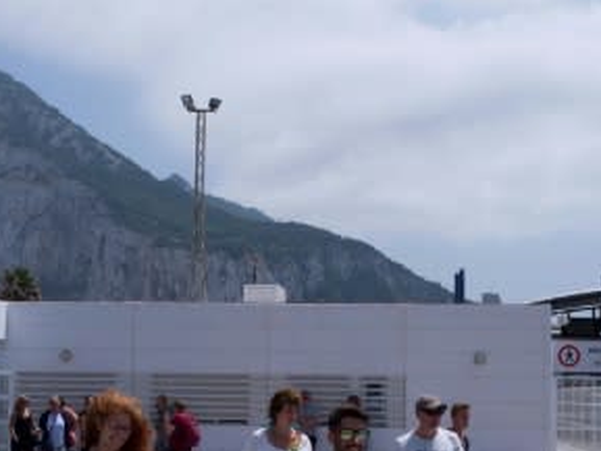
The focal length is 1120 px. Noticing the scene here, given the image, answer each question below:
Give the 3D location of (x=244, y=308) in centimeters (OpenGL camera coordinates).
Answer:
(-121, -181, -2413)

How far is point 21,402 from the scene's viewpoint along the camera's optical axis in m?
21.1

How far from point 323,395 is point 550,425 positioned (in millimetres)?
4877

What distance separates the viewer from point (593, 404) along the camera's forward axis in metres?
35.3

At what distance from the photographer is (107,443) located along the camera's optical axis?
18.8 ft

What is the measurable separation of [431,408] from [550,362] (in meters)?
15.9

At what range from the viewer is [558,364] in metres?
28.6

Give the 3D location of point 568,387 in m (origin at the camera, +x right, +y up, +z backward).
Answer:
(10.12, -6.13, -41.98)

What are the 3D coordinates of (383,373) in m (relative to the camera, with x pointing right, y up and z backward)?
(1.79, -3.19, -23.98)

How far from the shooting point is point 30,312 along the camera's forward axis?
25.2m

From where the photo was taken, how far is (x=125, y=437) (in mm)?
5768

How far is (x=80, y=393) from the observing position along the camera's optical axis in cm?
2481

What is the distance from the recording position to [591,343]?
98.2 feet

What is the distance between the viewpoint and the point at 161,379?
24.5 meters
